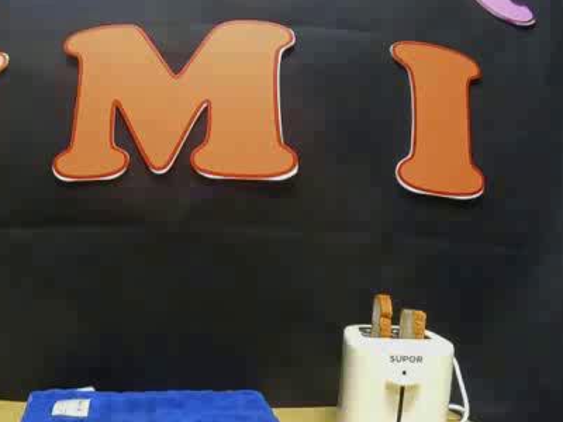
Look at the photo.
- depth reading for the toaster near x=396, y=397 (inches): 17.0
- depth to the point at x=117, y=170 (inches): 26.2
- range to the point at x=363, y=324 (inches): 27.1
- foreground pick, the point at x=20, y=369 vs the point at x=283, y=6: point at x=20, y=369
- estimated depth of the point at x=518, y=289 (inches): 28.0
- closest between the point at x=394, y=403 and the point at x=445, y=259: point at x=394, y=403
